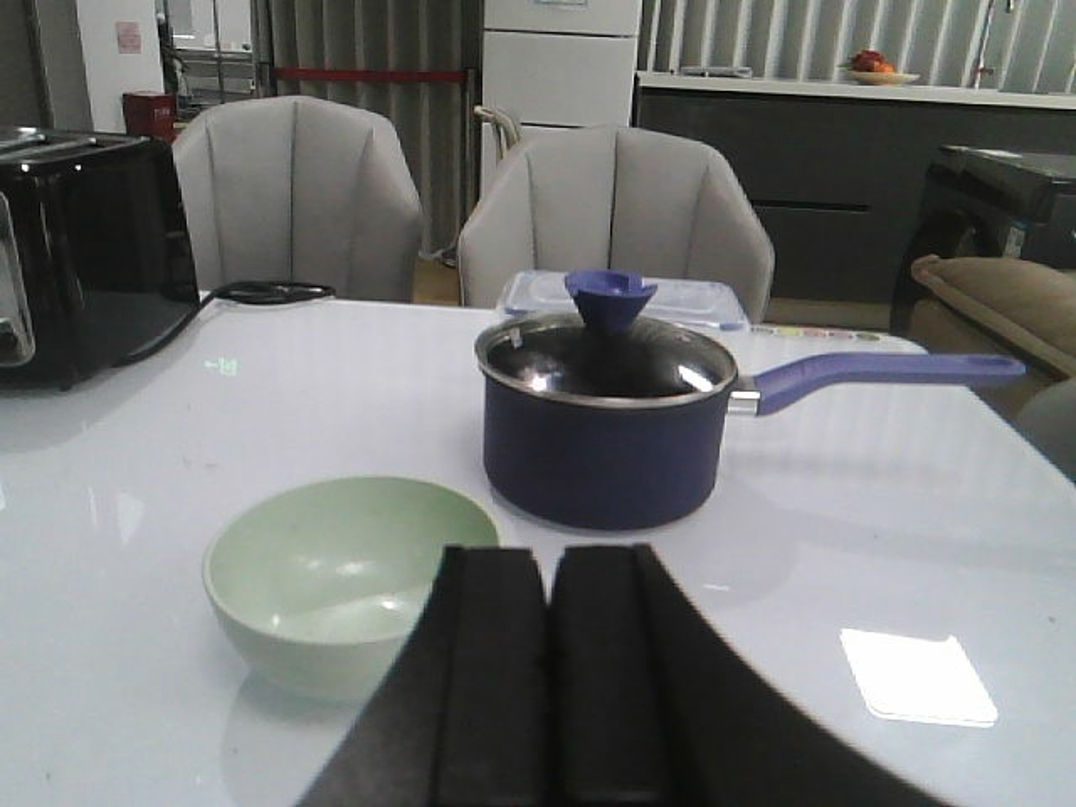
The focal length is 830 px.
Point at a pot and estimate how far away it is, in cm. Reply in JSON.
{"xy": [607, 412], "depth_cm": 46.9}
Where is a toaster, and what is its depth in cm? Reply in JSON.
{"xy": [98, 284], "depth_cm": 67.6}
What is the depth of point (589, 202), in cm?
137.4
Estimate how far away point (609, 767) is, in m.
0.078
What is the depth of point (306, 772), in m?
0.337
